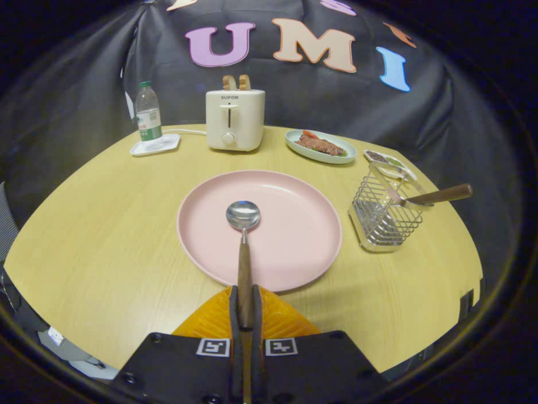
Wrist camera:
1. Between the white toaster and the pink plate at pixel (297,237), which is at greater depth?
the white toaster
